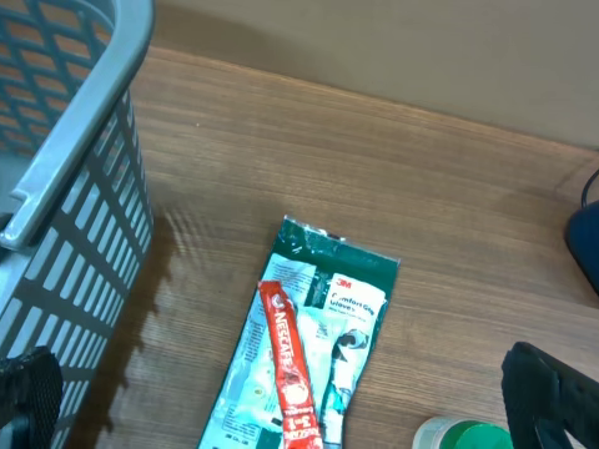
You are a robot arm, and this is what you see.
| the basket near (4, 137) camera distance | 417mm |
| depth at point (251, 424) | 359mm |
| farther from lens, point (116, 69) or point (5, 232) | point (116, 69) |
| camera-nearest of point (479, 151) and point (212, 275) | point (212, 275) |
